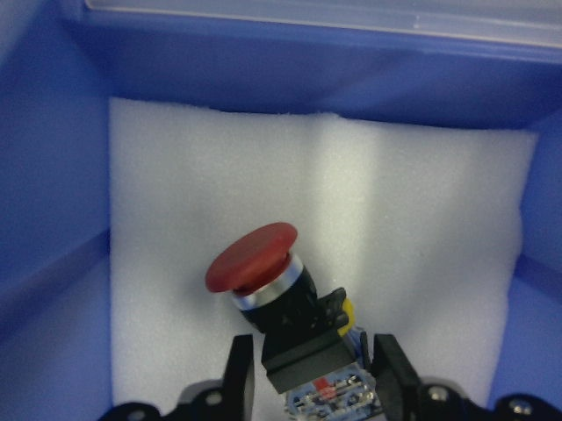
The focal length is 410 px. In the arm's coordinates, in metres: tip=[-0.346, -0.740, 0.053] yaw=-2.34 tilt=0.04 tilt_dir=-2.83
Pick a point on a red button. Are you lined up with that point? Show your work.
Red button: pixel (258, 258)
Where the gripper would land: (312, 357)
Error right in the image ~ -0.021 m
Error up in the image ~ 0.043 m
Image right, in the arm's axes = (cos(yaw), sin(yaw)) = (cos(-2.34), sin(-2.34)) = (-0.696, -0.718)
Image up, in the arm's axes = (-sin(yaw), cos(yaw)) = (0.718, -0.696)
Move = error right * image right + error up * image up = -0.021 * (-0.696, -0.718) + 0.043 * (0.718, -0.696) = (0.045, -0.015) m
Goal = tip + move = (-0.346, -0.740) + (0.045, -0.015) = (-0.301, -0.755) m
Length of the move = sqrt(0.045**2 + (-0.015)**2) = 0.047 m
Lined up (within 0.02 m)? 0.047 >= 0.02, so no
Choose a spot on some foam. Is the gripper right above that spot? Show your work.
Foam: pixel (402, 210)
Where the gripper would land: (312, 357)
Error right in the image ~ 0.040 m
Error up in the image ~ 0.055 m
Image right, in the arm's axes = (cos(yaw), sin(yaw)) = (cos(-2.34), sin(-2.34)) = (-0.696, -0.718)
Image up, in the arm's axes = (-sin(yaw), cos(yaw)) = (0.718, -0.696)
Move = error right * image right + error up * image up = 0.040 * (-0.696, -0.718) + 0.055 * (0.718, -0.696) = (0.012, -0.067) m
Goal = tip + move = (-0.346, -0.740) + (0.012, -0.067) = (-0.334, -0.807) m
Length of the move = sqrt(0.012**2 + (-0.067)**2) = 0.068 m
Lined up (within 0.02 m)? 0.068 >= 0.02, so no
